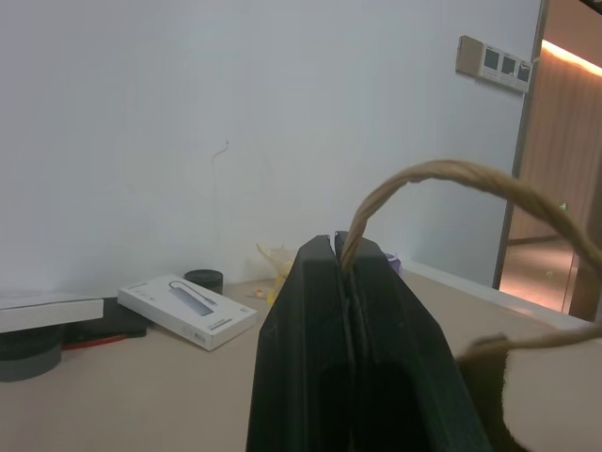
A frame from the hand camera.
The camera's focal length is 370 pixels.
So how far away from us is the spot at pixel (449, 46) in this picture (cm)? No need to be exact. 92 cm.
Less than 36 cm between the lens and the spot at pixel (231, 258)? No.
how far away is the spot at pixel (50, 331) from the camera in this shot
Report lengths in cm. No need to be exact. 41 cm.
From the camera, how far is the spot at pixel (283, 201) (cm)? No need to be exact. 74 cm.
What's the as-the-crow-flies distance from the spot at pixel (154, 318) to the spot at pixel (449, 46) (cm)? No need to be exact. 91 cm.
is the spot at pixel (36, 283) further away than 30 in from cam No.
